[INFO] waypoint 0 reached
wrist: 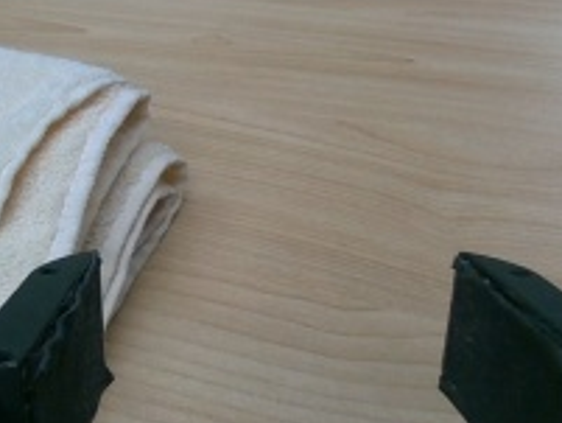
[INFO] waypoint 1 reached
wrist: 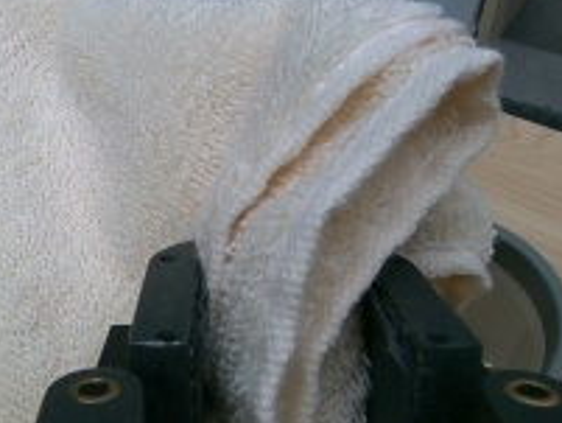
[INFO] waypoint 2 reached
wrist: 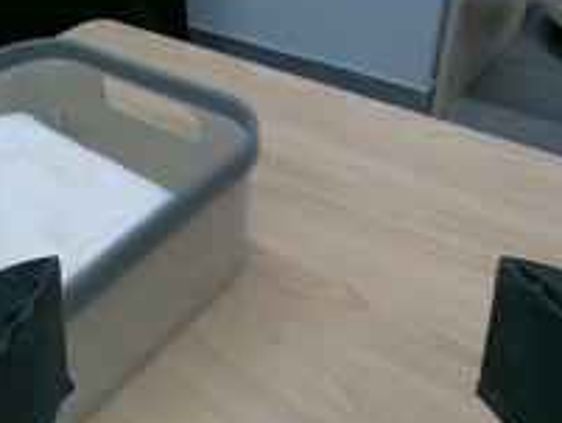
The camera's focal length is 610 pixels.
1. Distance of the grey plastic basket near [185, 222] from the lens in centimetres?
26.3 cm.
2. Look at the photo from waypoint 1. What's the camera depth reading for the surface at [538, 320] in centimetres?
18.5 cm.
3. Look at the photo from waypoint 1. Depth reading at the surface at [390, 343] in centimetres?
8.0 cm.
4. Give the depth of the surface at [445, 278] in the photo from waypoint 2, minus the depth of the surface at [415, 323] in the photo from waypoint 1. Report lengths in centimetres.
26.0 cm.
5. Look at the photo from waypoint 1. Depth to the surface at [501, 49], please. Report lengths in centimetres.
144.4 cm.
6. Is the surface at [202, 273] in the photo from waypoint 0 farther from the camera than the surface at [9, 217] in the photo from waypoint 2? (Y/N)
N.
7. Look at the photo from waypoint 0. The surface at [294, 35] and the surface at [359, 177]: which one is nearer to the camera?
The surface at [359, 177].
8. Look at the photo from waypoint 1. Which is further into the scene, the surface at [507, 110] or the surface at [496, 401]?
The surface at [507, 110].
